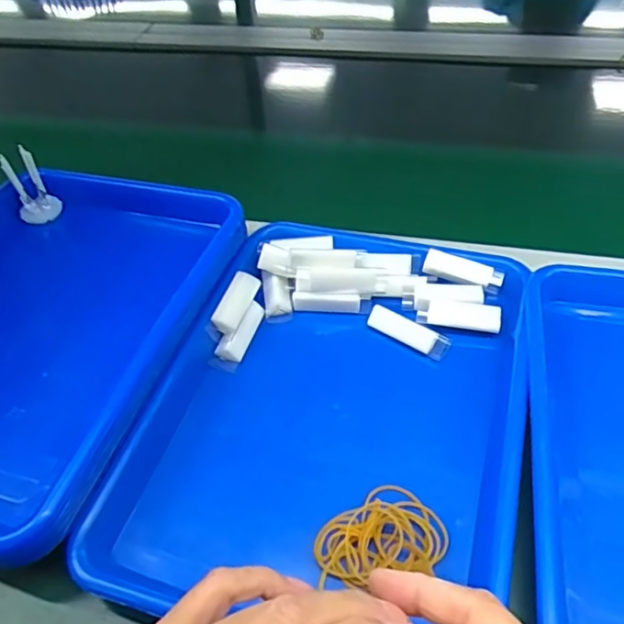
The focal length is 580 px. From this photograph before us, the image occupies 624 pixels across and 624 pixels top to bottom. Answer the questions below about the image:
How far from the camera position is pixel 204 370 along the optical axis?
438 millimetres

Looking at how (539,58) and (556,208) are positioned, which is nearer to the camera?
(539,58)

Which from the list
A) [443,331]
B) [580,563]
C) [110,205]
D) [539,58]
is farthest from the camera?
[539,58]

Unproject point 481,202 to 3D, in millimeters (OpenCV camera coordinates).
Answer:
(696, -451, 2380)

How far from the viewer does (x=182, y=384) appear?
0.423 meters

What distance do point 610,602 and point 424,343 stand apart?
0.201 m

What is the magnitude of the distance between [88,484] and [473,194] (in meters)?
2.250

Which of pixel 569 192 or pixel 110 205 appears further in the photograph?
pixel 569 192

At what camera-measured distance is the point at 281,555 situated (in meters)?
0.373

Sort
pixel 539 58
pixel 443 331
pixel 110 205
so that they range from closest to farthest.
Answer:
1. pixel 443 331
2. pixel 110 205
3. pixel 539 58

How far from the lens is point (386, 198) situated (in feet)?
7.452

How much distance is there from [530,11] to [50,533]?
1591 mm

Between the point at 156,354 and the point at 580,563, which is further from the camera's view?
the point at 156,354

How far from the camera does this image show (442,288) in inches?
18.67

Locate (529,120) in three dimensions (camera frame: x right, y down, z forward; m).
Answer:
(0.808, -0.712, 2.156)

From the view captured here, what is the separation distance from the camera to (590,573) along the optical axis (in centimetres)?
33.6

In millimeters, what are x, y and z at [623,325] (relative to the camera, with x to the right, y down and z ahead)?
(234, 10, 436)

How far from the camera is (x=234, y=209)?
1.660 ft

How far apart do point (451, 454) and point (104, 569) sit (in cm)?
23.3

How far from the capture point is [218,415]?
0.420 metres

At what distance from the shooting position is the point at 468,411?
415 mm

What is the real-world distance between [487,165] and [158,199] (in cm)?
200.8

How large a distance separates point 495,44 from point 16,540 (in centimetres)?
161.0
